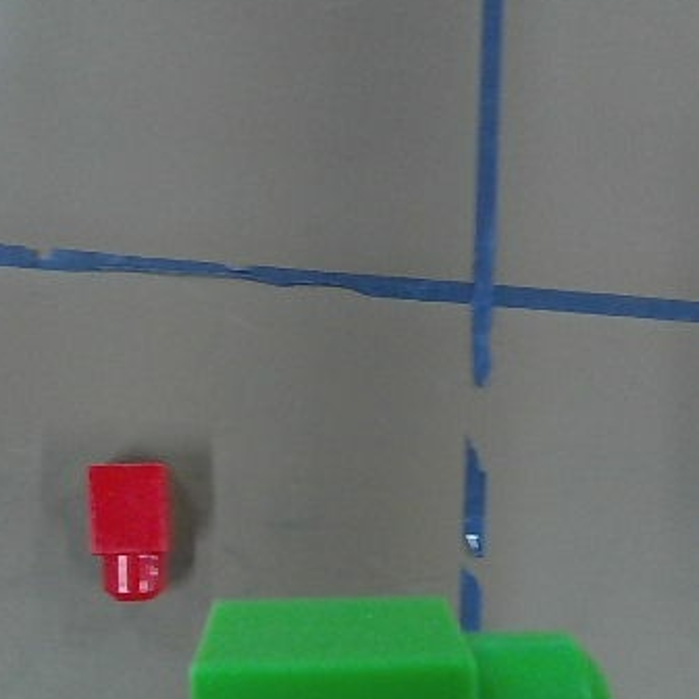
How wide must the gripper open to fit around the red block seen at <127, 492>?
The true width of the red block seen at <127, 492> is 0.031 meters.

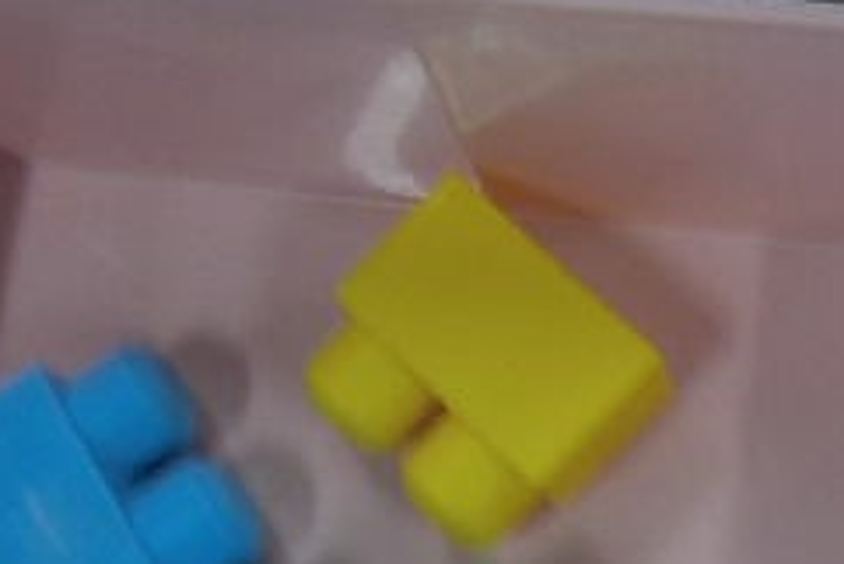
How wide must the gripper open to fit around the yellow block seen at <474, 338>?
The true width of the yellow block seen at <474, 338> is 0.066 meters.

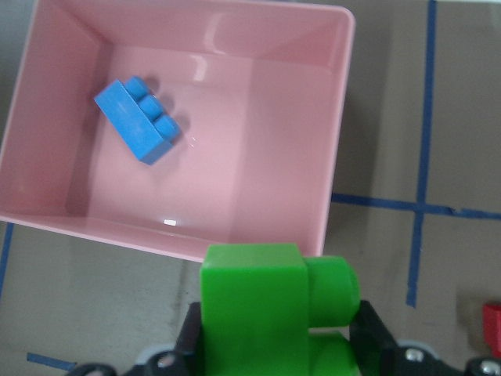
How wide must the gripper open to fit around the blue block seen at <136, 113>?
The true width of the blue block seen at <136, 113> is 0.059 meters.

